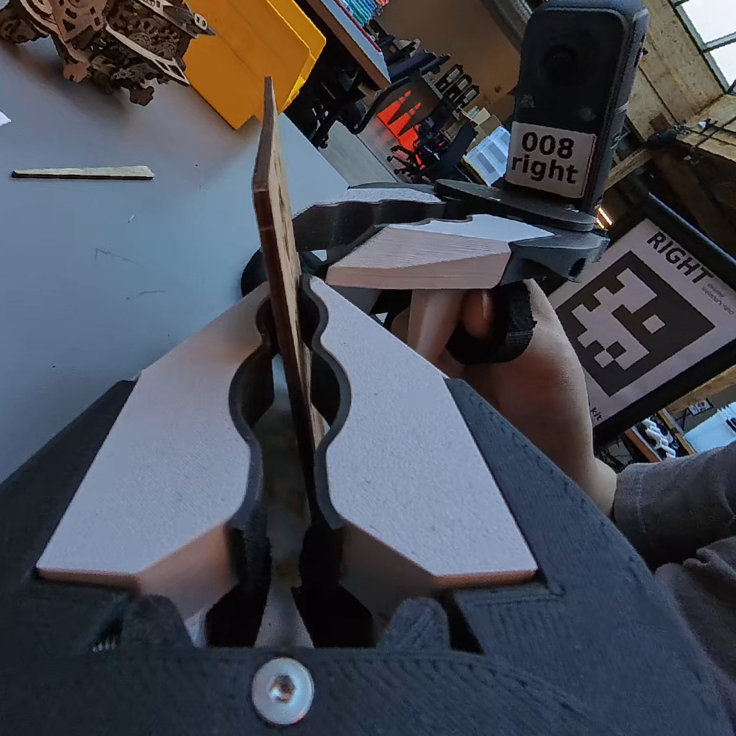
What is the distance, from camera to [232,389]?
0.092 m

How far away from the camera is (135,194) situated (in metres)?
0.279

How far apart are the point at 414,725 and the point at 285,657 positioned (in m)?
0.013

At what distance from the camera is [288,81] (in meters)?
0.441

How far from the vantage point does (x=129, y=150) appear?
0.300 m

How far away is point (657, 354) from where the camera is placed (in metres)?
0.751

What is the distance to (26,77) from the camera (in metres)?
0.255

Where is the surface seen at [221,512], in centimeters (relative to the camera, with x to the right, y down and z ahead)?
(-2.1, 1.9, 7.1)

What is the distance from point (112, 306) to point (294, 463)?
0.379 ft

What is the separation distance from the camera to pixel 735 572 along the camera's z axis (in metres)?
0.302

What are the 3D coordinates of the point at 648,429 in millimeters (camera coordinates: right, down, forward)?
(1171, 243, 2461)

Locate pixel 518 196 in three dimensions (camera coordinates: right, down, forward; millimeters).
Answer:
(68, -83, 253)

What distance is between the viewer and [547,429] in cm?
27.9

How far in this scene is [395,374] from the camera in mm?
99
